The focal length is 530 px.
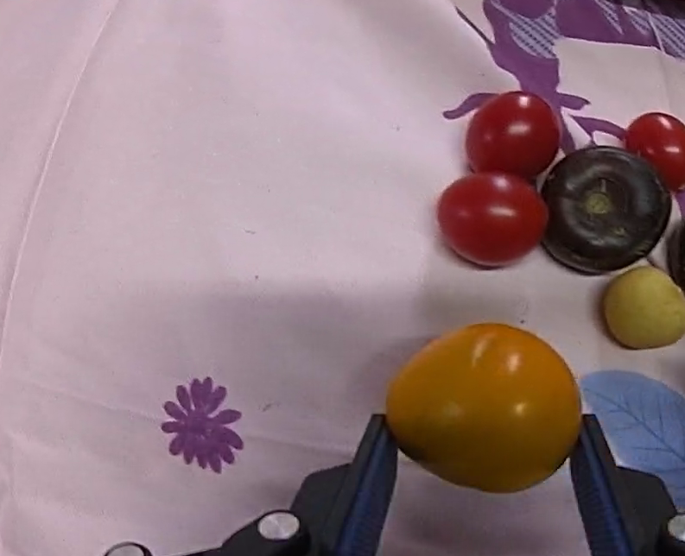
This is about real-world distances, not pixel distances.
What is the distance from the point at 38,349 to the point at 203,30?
0.133 metres

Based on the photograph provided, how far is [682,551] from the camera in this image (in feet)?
0.196

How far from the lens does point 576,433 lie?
0.101 m

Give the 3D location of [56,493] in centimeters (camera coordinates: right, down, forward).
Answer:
(-9.5, 6.5, 14.2)

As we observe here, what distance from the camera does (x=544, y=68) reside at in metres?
0.188

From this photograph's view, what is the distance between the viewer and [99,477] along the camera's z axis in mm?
144

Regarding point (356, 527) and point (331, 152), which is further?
point (331, 152)

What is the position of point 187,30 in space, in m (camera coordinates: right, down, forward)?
(-0.069, -0.099, 0.196)

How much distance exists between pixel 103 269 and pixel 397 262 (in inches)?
3.85

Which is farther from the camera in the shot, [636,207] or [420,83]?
[420,83]

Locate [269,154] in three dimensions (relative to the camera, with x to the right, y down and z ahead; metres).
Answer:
(-0.026, -0.042, 0.177)

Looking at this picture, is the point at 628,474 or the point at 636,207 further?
the point at 636,207

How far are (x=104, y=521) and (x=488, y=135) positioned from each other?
0.553 ft

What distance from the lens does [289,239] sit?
0.549 feet

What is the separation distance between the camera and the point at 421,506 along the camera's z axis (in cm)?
14.0

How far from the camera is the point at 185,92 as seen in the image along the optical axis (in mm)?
186

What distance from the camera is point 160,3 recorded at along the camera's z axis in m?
0.202

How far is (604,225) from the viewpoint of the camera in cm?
14.6

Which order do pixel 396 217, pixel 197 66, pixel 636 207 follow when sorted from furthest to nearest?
pixel 197 66
pixel 396 217
pixel 636 207

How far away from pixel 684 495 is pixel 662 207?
95 mm

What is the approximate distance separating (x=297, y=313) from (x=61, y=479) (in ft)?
0.312

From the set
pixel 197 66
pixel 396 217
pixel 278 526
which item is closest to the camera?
pixel 278 526

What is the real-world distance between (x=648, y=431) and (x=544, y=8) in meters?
0.179
